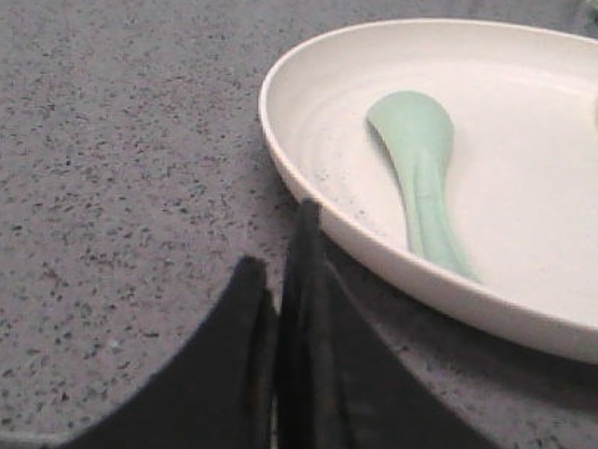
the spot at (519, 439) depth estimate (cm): 19
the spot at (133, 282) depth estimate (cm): 22
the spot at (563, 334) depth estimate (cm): 19
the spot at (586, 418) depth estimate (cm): 20
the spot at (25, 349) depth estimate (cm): 19
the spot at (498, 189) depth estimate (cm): 28
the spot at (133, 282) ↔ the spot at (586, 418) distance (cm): 13
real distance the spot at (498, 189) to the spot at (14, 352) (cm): 18
